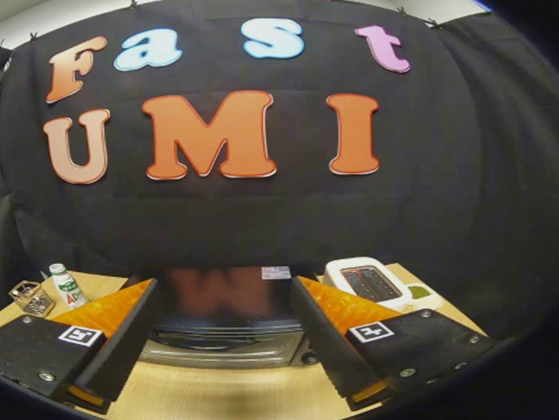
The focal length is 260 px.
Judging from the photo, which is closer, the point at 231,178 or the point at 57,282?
the point at 57,282

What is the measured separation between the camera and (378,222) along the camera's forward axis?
0.86 metres

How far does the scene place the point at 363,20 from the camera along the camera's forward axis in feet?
2.26

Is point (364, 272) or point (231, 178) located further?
point (231, 178)

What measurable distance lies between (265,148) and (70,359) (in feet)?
2.47

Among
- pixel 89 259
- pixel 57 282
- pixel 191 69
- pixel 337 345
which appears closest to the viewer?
pixel 337 345

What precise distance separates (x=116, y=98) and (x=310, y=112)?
644 mm

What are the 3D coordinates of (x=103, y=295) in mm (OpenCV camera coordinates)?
(-533, 326, 629)

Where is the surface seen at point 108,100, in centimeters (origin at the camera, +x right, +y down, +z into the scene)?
(-55.7, -42.6, 64.8)

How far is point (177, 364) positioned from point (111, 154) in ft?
2.44

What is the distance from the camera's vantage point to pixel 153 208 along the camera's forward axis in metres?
0.76

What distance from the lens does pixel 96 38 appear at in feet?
1.88

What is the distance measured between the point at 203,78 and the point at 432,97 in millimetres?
853

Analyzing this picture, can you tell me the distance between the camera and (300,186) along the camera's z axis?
79.2cm

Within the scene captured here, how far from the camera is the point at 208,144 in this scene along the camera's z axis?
72.6 cm

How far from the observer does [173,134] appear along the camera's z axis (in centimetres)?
70.6

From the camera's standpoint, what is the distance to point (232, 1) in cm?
62.0

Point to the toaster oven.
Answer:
(222, 333)
